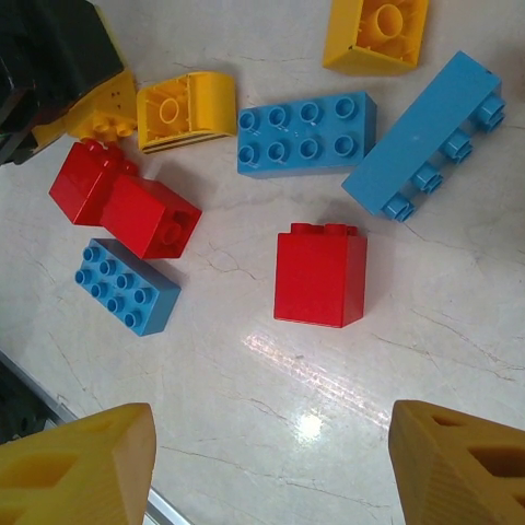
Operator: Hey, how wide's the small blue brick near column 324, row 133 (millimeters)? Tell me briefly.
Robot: The small blue brick near column 324, row 133: about 32 millimeters.
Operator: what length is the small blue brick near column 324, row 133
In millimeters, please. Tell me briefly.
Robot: 63 millimeters, roughly.
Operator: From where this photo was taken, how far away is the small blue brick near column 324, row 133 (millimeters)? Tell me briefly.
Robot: 190 millimeters or so.
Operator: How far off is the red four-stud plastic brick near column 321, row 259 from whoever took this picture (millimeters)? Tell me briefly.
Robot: Around 180 millimeters.
